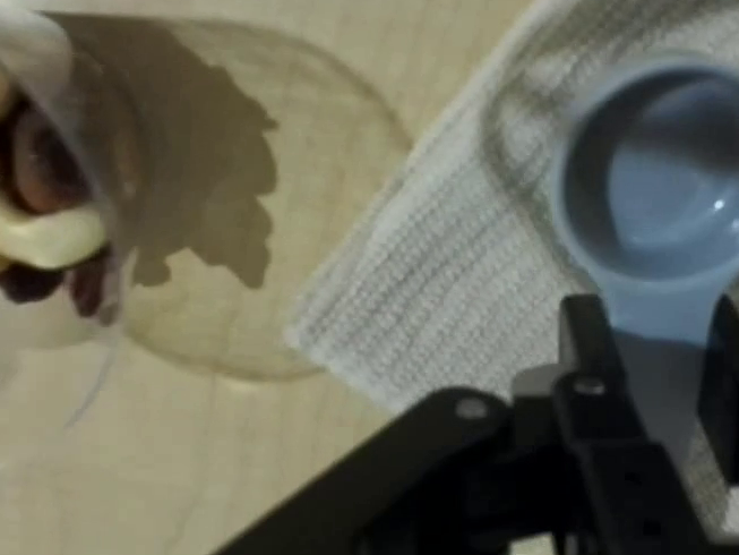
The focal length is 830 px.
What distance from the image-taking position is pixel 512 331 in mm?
187

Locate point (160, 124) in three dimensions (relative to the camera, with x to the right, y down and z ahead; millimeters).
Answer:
(-45, -34, 193)

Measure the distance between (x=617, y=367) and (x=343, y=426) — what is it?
104mm

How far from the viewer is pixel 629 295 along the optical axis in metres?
0.150

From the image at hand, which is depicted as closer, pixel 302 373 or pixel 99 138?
pixel 99 138

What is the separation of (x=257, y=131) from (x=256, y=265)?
3.3 cm

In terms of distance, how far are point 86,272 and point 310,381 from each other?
6.7 centimetres

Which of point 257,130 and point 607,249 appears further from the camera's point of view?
point 257,130

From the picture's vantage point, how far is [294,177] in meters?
0.195

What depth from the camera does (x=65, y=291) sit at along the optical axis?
21.5 cm

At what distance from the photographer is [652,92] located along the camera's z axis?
5.65 inches

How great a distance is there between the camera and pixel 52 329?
219mm

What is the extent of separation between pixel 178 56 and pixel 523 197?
0.080 metres

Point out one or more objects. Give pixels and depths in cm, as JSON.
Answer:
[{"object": "blue-grey measuring spoon", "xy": [667, 250], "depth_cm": 15.2}]

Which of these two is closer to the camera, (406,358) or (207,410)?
(406,358)

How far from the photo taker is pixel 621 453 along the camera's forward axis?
3.91 inches

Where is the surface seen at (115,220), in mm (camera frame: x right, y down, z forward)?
(-47, -11, 168)

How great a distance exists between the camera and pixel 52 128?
156mm
